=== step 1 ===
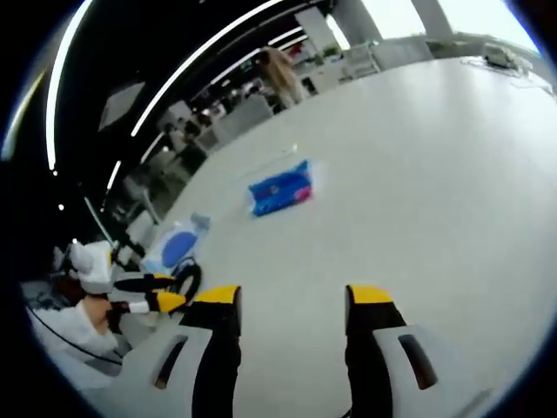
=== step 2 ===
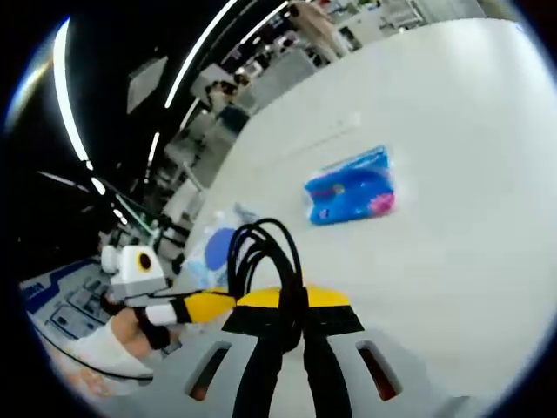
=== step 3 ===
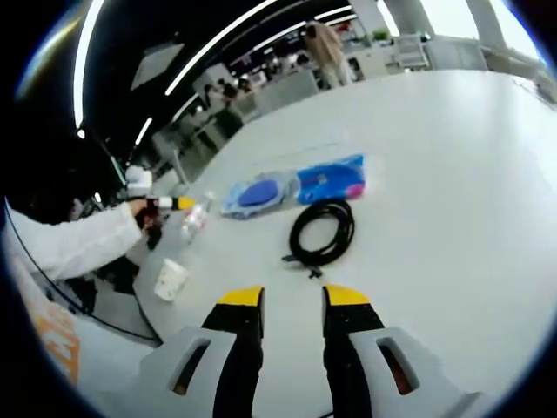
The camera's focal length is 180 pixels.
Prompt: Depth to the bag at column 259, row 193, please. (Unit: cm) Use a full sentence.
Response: The bag at column 259, row 193 has a depth from the camera of 41.6 centimeters.

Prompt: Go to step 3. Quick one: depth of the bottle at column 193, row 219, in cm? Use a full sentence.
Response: The camera sees the bottle at column 193, row 219 at a depth of 44.6 centimeters.

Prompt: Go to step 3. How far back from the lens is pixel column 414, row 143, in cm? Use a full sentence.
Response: The photo places pixel column 414, row 143 at a depth of 29.6 centimeters.

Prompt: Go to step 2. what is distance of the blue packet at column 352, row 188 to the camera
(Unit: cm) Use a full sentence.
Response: The blue packet at column 352, row 188 lies at roughly 24.5 centimeters from the camera.

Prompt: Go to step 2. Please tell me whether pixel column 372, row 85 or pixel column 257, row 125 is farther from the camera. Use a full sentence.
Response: Measured from the camera, the farther of pixel column 372, row 85 and pixel column 257, row 125 is pixel column 257, row 125.

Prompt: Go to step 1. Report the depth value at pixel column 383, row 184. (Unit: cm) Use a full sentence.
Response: Pixel column 383, row 184 is at a depth of 24.2 centimeters.

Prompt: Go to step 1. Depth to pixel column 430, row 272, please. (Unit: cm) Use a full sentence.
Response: The camera's distance to pixel column 430, row 272 comes out to 13.2 centimeters.

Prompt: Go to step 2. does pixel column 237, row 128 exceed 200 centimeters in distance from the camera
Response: Yes.

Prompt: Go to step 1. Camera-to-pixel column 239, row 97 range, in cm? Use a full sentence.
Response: The photo places pixel column 239, row 97 at a depth of 300.9 centimeters.

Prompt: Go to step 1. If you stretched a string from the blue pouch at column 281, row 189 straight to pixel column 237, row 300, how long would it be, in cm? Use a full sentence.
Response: The segment joining the blue pouch at column 281, row 189 and pixel column 237, row 300 has a length of 28.2 centimeters.

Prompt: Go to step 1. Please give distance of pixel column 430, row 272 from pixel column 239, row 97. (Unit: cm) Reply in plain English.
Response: Straight-line distance, pixel column 430, row 272 to pixel column 239, row 97: 372.1 centimeters.

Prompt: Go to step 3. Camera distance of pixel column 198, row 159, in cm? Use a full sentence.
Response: The photo places pixel column 198, row 159 at a depth of 439.7 centimeters.

